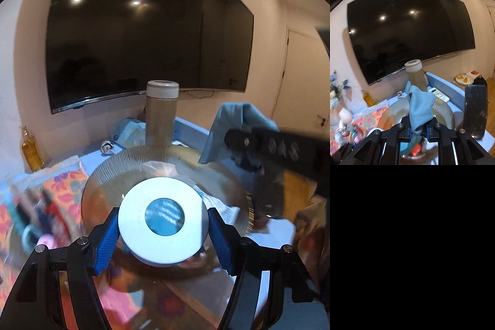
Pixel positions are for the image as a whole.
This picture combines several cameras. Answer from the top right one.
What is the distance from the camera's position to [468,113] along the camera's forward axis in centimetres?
16.1

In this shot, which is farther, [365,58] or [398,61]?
[398,61]

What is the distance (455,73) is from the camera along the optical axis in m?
0.711

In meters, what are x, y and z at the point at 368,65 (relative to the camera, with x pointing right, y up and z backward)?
(-0.210, 0.086, -0.328)

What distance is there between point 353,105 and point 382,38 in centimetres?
49.1

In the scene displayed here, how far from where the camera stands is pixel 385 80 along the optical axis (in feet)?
1.589

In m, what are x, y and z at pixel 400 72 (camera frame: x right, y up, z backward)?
(-0.079, 0.066, -0.506)

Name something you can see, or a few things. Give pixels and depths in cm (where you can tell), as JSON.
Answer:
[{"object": "remote", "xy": [439, 95]}, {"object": "blue cloth", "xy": [420, 108], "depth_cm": 8.3}, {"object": "stand", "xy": [475, 112], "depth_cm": 15.2}, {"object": "tan flask", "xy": [415, 77], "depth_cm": 32.5}]

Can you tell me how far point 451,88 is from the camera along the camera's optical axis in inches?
12.05

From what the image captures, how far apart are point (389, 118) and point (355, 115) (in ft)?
1.136

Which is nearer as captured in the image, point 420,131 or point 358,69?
point 420,131

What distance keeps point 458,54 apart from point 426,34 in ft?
1.481

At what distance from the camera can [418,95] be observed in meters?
0.096

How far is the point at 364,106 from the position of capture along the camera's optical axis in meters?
0.483

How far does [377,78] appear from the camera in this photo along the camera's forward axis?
367mm

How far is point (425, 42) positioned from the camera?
15.40 inches

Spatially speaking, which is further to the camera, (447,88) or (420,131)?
(447,88)

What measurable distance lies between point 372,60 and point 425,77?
1.026ft
